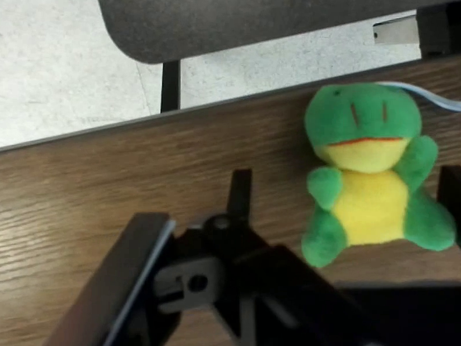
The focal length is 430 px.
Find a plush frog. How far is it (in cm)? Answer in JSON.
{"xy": [377, 207], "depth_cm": 13.9}
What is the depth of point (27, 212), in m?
0.174
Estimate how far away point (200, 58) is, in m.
0.831
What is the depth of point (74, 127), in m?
0.859
